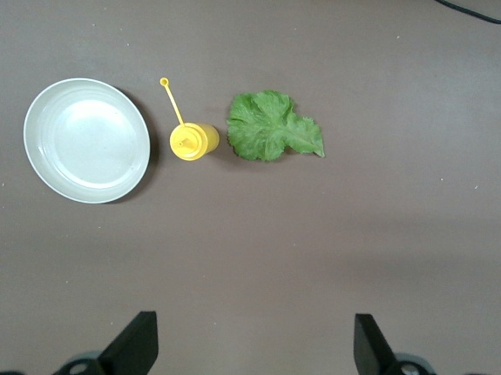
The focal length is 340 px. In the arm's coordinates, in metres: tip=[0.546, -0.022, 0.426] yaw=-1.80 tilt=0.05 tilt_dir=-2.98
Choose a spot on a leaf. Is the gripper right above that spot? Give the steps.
Leaf: pixel (264, 123)
Where the gripper would land: (267, 192)
Gap right in the image ≈ -0.003 m
Gap up in the image ≈ 0.116 m
Image right, in the arm's axes = (cos(yaw), sin(yaw)) = (cos(-1.80), sin(-1.80)) = (-0.227, -0.974)
Image up, in the arm's axes = (-sin(yaw), cos(yaw)) = (0.974, -0.227)
Move = gap right × image right + gap up × image up = -0.003 × (-0.227, -0.974) + 0.116 × (0.974, -0.227) = (0.114, -0.023) m
New position = tip + move = (0.546, -0.022) + (0.114, -0.023) = (0.660, -0.045) m
Length of the move = √(0.114² + (-0.023)²) = 0.116 m
Lined up (within 0.02 m)? 0.116 ≥ 0.02, so no
